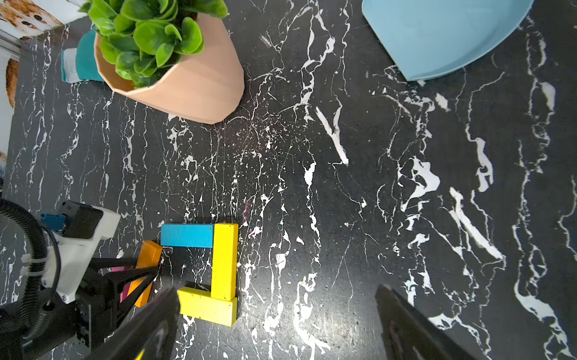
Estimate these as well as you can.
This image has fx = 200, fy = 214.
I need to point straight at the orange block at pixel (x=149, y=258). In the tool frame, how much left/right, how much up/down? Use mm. left by 199 millimeters, down by 143 millimeters
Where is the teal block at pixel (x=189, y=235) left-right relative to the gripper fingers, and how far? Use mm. left by 131 millimeters
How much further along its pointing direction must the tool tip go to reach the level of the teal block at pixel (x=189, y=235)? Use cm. around 16.2 centimeters
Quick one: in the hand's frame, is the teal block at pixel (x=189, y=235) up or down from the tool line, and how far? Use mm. down by 104 millimeters
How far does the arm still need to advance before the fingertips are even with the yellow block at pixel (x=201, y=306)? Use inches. around 4.3 inches
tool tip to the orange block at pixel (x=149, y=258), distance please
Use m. around 0.293 meters
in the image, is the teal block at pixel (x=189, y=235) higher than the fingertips yes
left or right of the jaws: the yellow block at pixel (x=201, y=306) left
